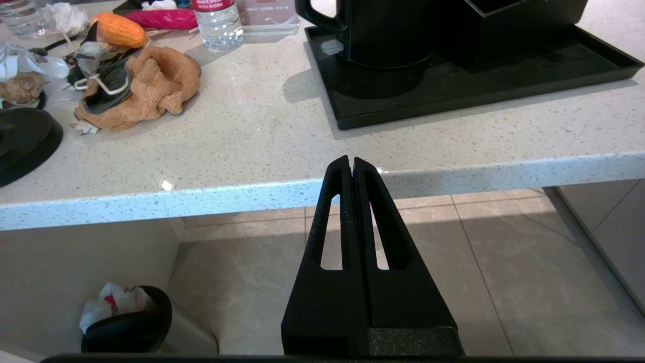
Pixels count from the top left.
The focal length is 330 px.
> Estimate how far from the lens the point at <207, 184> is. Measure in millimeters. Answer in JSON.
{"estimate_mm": 319}
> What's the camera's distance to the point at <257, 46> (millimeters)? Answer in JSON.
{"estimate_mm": 516}
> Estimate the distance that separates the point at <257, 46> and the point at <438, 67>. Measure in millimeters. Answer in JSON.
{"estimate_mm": 278}
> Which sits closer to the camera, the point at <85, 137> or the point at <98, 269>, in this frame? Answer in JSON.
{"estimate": "point at <85, 137>"}
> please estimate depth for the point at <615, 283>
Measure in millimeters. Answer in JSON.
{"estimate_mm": 1049}
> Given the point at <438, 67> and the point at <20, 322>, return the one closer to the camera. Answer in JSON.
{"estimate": "point at <438, 67>"}
